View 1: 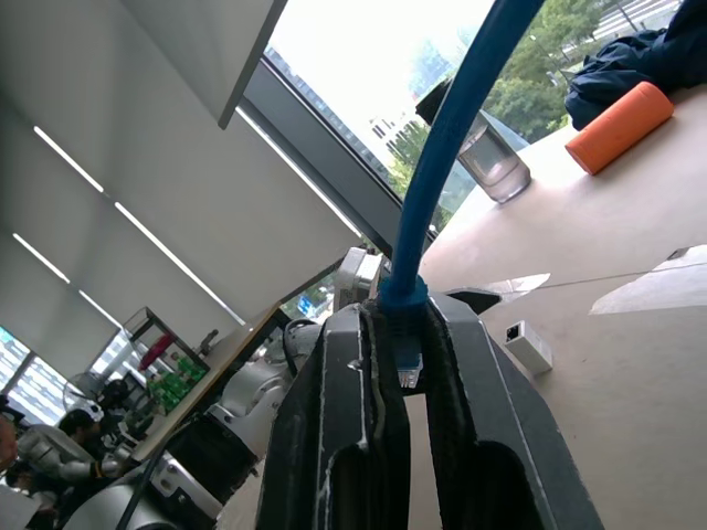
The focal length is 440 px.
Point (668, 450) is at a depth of 0.210 m.
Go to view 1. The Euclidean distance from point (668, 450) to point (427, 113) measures 0.513 m.
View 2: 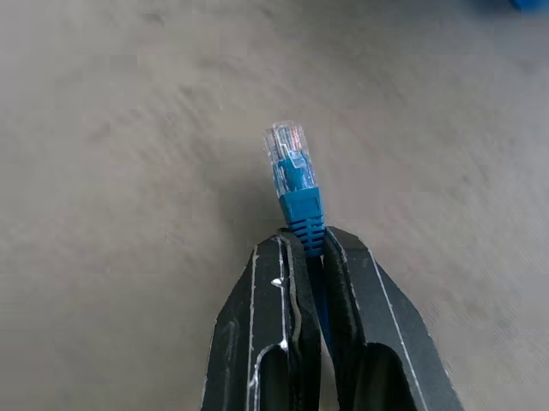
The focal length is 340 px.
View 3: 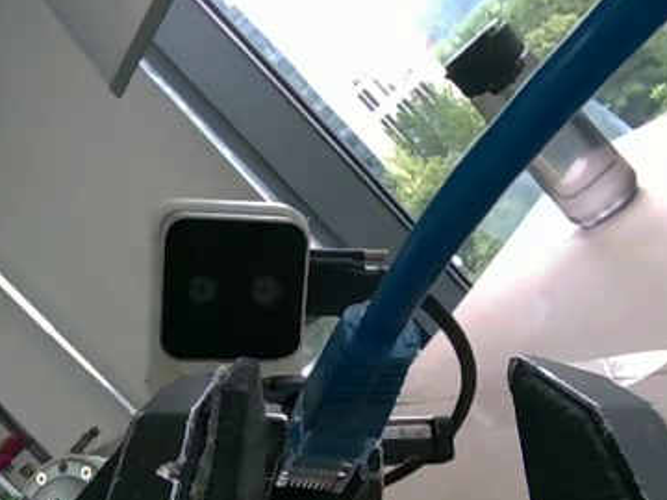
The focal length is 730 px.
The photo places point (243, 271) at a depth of 0.215 m.
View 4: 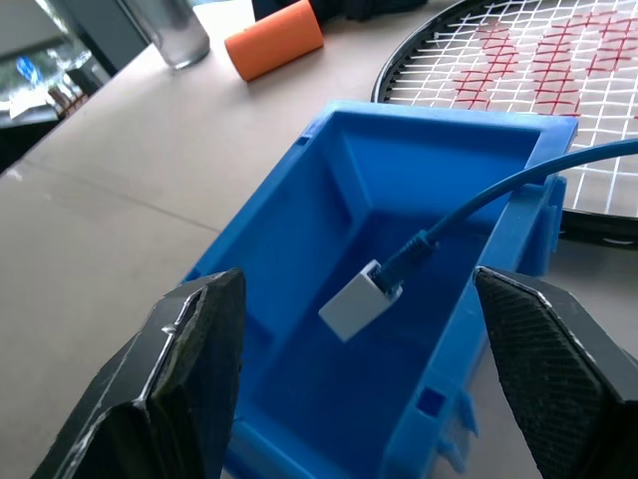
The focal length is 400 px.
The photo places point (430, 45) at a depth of 0.362 m.
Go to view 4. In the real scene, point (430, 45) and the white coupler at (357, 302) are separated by 0.285 m, point to point.
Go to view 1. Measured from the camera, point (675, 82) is 0.509 m away.
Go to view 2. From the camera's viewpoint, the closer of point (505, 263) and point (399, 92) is point (505, 263).
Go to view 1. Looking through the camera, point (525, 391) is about 0.065 m away.
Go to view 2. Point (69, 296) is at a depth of 0.107 m.
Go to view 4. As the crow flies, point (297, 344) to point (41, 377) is 0.215 m.
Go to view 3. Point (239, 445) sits 0.075 m from the camera.
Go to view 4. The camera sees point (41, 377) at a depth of 0.293 m.
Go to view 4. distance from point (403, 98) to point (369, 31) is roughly 0.188 m
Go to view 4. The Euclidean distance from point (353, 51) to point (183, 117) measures 0.229 m.
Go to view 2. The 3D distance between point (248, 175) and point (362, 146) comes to 0.043 m.
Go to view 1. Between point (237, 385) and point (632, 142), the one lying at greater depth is point (632, 142).
